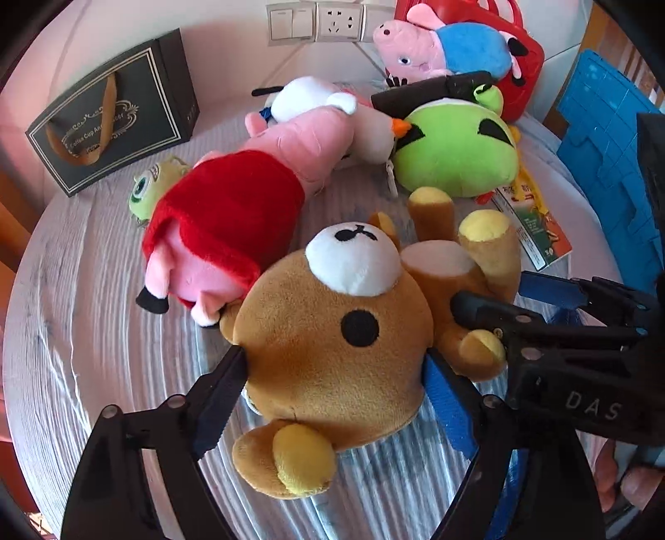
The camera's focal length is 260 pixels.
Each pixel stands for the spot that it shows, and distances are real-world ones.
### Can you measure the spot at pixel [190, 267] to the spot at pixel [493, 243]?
15.7 cm.

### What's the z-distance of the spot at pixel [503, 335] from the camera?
8.9 cm.

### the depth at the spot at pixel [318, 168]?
16.6 cm.

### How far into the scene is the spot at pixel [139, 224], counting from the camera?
22.4 cm.

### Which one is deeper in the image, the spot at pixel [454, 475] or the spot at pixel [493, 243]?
The spot at pixel [454, 475].

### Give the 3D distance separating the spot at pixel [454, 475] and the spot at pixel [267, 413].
15.9 cm.

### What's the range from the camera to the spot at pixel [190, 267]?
12.4 cm.

